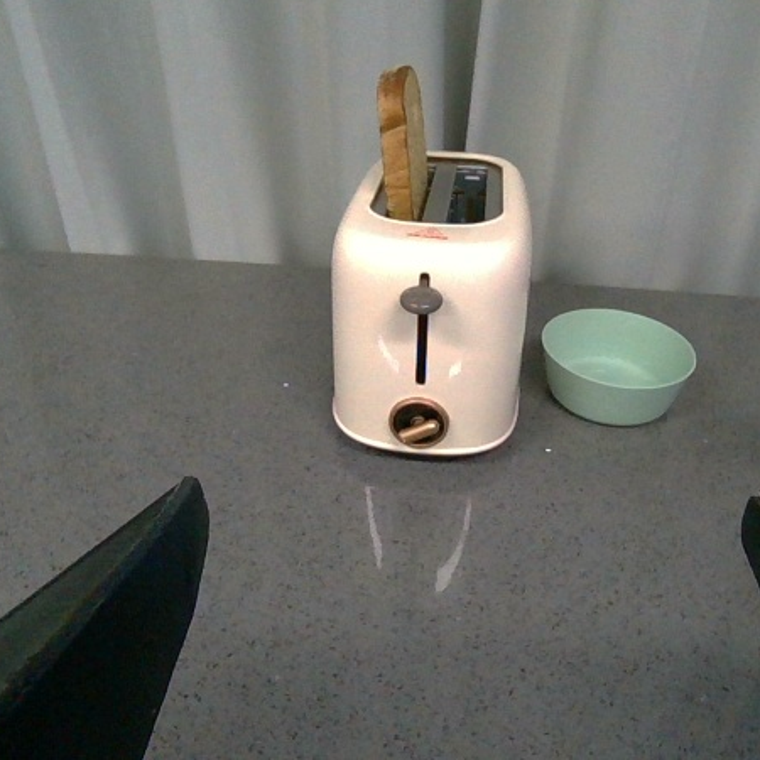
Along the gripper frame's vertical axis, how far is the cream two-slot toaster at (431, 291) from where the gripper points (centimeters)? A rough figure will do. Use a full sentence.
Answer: The up/down offset of the cream two-slot toaster at (431, 291) from the tool axis, in the gripper's own frame, is 9 cm down.
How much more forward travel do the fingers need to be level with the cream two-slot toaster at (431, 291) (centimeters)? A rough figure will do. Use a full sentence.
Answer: Projected onto the approach axis, the distance from the fingertips to the cream two-slot toaster at (431, 291) comes to 28 cm.
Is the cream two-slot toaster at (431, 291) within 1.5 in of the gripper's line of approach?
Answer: No
